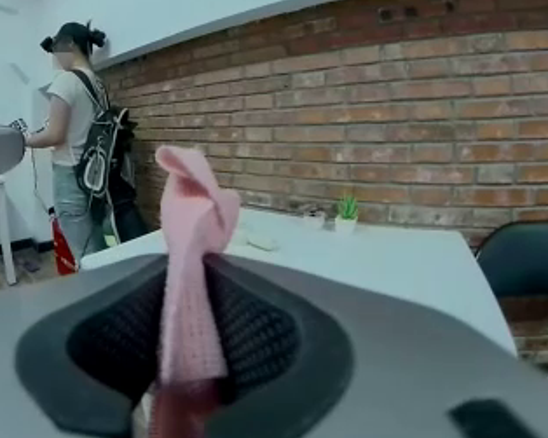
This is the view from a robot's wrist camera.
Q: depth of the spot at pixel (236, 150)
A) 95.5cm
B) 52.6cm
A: A
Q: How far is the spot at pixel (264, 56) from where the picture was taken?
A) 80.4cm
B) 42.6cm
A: A
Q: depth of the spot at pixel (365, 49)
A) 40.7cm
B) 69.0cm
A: B
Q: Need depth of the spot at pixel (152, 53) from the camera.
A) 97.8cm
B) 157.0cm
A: A
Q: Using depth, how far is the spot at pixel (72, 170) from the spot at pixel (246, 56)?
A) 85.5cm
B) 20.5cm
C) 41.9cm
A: A
